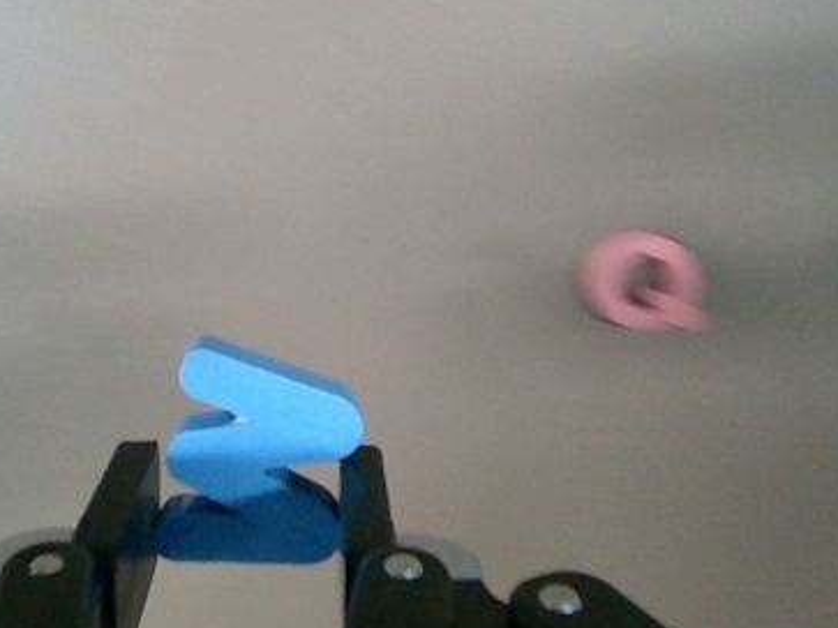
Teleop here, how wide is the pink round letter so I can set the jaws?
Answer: 4 cm
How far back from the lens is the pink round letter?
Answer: 30 cm
